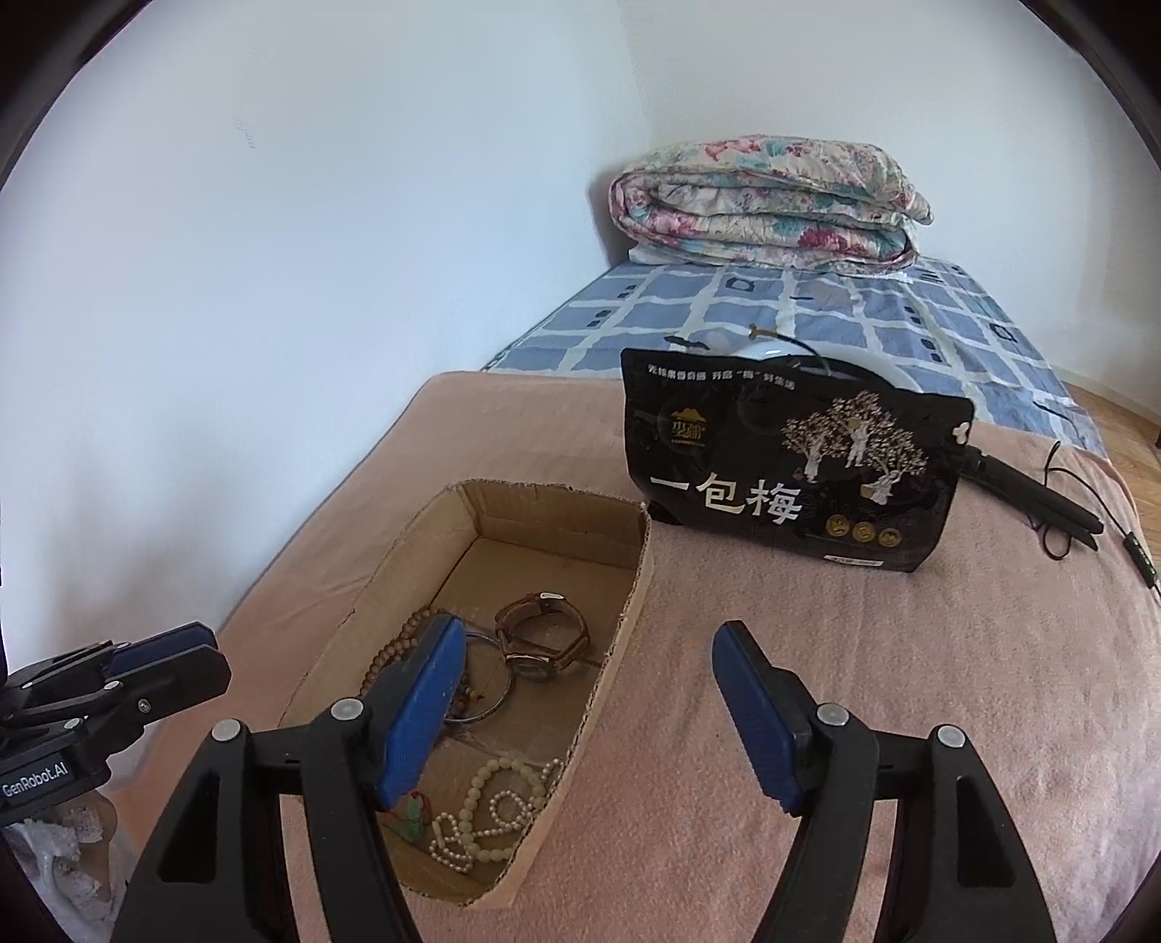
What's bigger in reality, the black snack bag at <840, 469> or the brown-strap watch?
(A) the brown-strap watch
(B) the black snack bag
(B) the black snack bag
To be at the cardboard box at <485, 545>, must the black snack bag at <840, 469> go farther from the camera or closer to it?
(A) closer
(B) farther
(B) farther
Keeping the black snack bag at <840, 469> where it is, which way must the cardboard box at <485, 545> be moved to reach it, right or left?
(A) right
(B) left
(A) right
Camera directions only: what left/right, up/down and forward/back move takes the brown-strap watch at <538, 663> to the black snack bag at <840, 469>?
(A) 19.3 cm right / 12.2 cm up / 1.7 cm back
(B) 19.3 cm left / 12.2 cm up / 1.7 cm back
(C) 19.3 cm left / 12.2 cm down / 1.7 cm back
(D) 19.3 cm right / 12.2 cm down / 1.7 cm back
(A) 19.3 cm right / 12.2 cm up / 1.7 cm back
